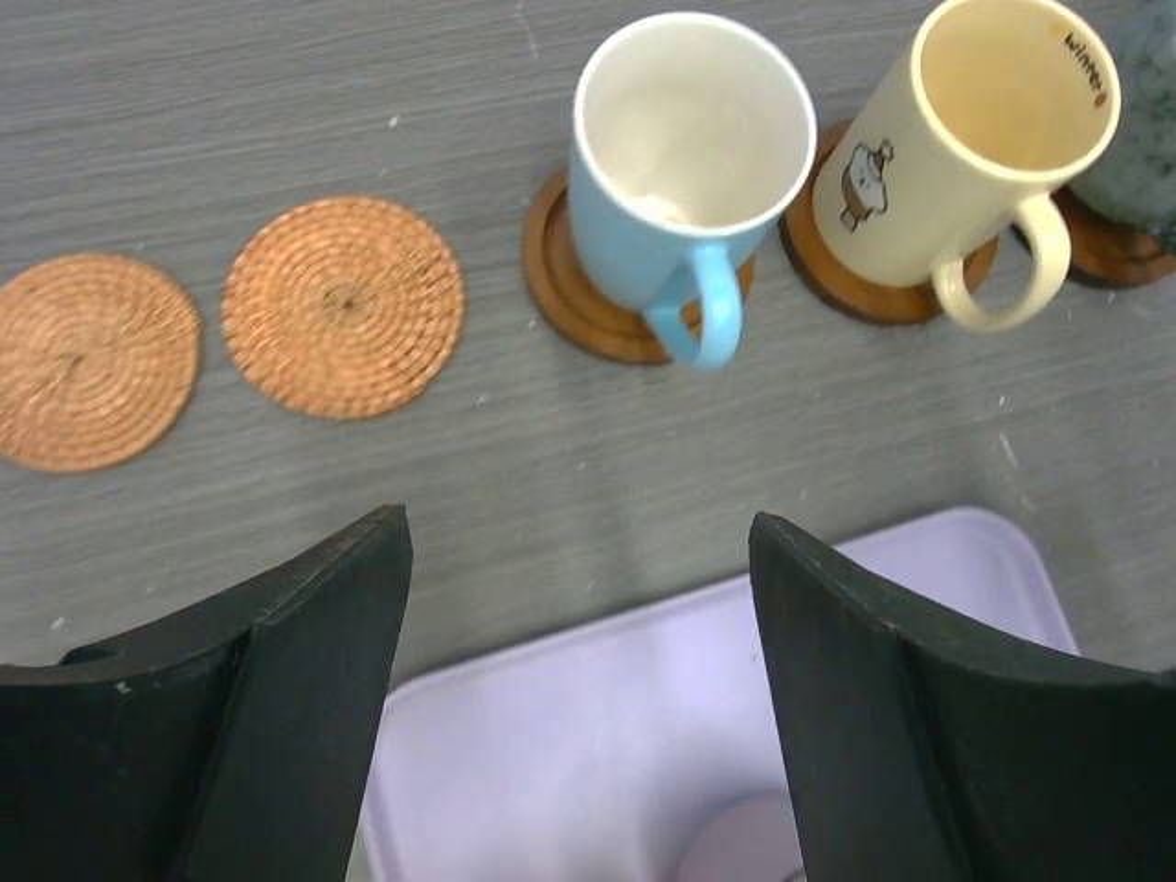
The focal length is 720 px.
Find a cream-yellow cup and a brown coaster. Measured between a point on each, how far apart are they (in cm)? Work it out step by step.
Cream-yellow cup: pixel (998, 105), depth ~ 30.1 cm
Brown coaster: pixel (344, 294), depth ~ 32.4 cm
Difference in the image plane ~ 29.4 cm
Depth difference = 32.4 - 30.1 = 2.3 cm
Distance = sqrt(difference in the image plane**2 + depth difference**2) = sqrt(29.4**2 + 2.3**2) = 29.5 cm
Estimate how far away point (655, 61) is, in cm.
25.5
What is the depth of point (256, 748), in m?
0.080
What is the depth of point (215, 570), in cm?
30.0
